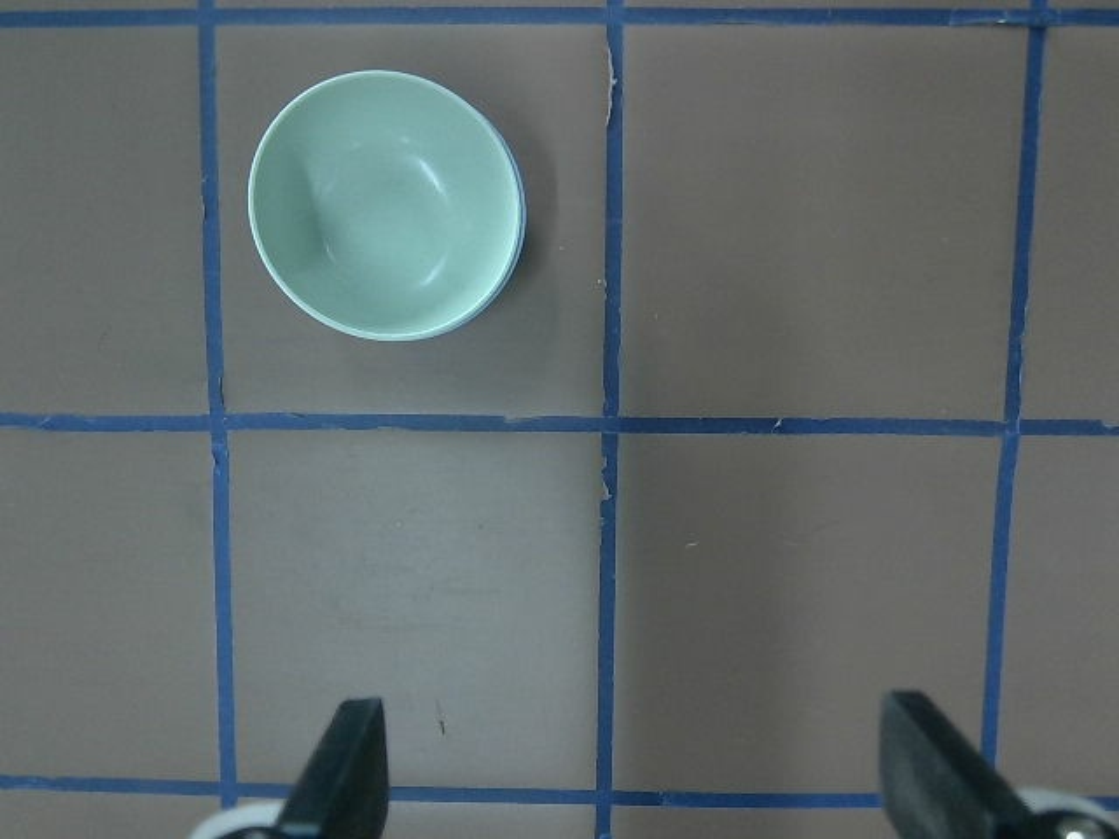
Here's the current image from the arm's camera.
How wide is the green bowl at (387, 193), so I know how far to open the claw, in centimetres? 14.0 centimetres.
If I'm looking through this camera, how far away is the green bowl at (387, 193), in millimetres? 467 millimetres.
